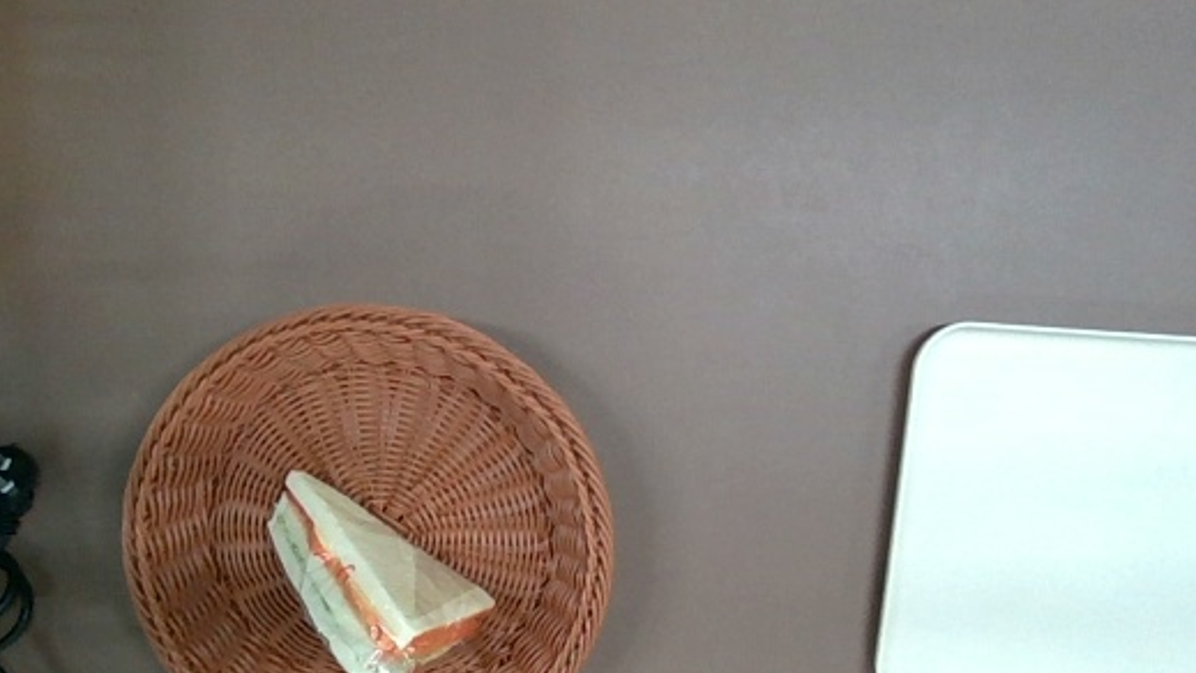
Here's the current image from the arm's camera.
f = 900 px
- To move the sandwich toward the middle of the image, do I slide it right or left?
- right
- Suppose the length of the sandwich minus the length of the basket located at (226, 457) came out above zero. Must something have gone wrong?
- yes
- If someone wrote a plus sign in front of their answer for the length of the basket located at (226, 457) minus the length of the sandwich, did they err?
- no
